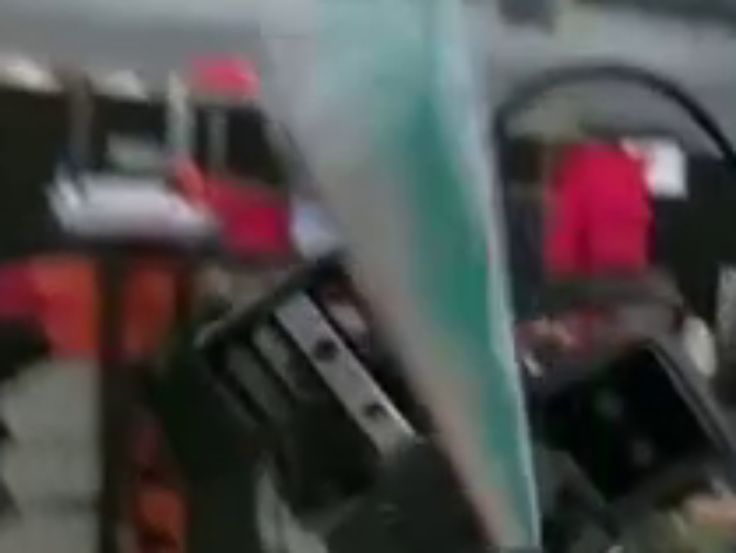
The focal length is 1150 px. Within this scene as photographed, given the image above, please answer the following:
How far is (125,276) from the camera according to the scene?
259.9cm

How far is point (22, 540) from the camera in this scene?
412.7 cm

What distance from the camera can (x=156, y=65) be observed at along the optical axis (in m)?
5.196

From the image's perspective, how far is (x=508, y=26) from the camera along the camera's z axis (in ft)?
16.830

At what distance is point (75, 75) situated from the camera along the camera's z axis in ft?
15.851

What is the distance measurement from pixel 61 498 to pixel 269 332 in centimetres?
254.2

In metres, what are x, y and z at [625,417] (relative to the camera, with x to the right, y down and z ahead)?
(0.078, 0.042, 0.338)

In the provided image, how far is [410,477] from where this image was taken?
0.297 metres

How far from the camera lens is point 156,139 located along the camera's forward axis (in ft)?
15.491

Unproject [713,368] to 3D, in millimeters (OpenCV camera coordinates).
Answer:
(690, 179, 2210)

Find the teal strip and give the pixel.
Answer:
(413, 181)

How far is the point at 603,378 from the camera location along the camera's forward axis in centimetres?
34.1

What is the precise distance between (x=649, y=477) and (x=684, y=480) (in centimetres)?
1.1

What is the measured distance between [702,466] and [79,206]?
2.410 meters
